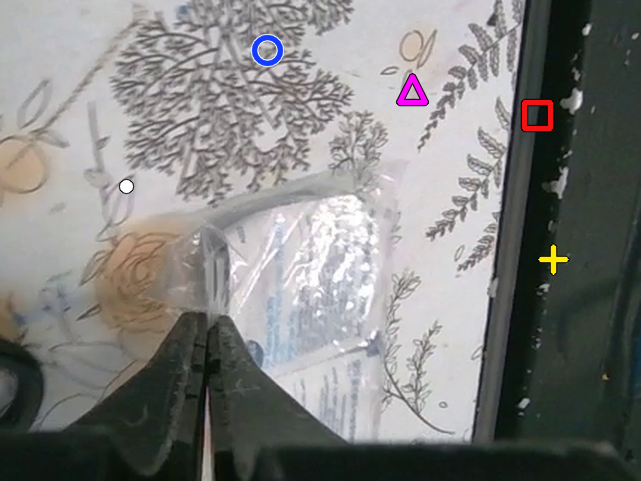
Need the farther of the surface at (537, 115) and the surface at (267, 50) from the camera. The surface at (537, 115)
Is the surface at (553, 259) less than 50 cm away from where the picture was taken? Yes
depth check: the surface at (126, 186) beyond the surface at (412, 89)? No
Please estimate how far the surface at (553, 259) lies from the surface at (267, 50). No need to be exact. ~13 cm
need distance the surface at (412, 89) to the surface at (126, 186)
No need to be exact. ~8 cm
